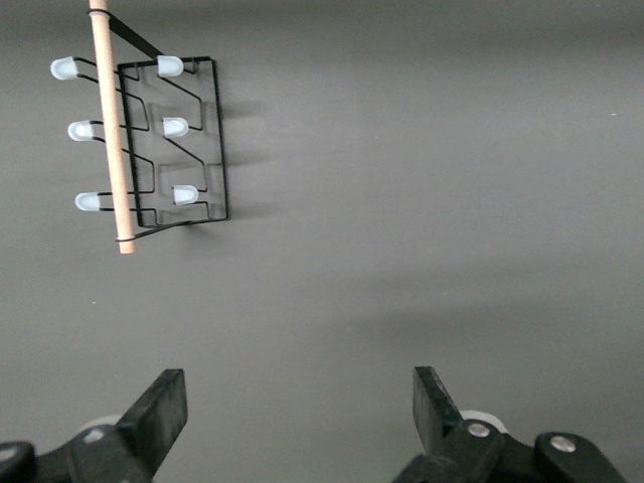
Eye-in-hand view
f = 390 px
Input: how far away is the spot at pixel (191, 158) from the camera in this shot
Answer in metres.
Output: Approx. 0.564 m
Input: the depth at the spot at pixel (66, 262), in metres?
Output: Approx. 0.583 m
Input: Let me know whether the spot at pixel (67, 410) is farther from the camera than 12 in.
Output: Yes
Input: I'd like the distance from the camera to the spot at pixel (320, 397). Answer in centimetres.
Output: Approx. 62.0 cm
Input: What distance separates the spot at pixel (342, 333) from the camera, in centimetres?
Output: Approx. 60.5 cm
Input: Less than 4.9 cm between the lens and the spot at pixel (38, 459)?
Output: No
